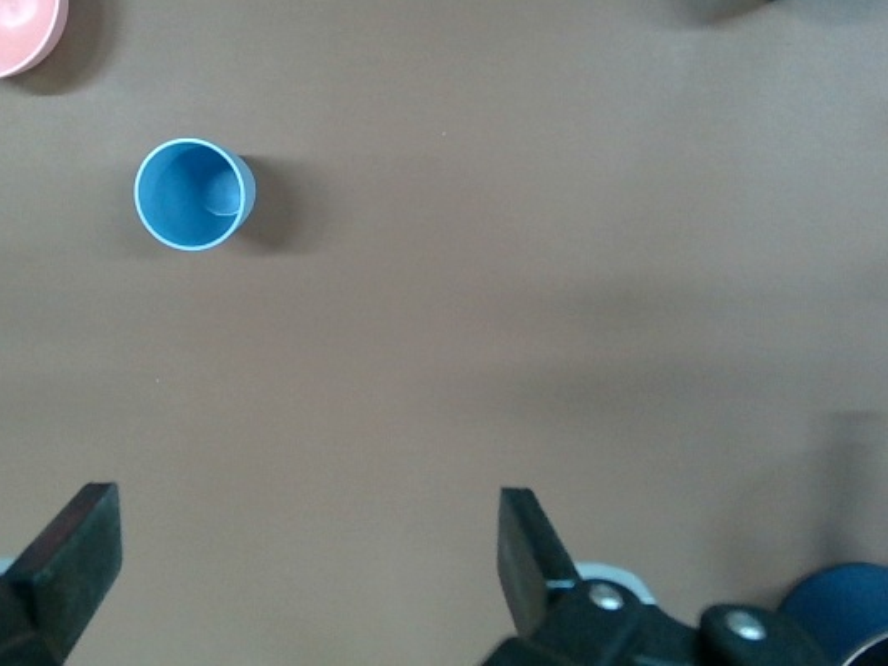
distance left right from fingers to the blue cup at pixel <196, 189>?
left: 12.3 centimeters
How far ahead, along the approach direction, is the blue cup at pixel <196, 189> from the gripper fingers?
~39.8 centimeters
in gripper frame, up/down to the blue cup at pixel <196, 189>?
up: 8.1 centimeters
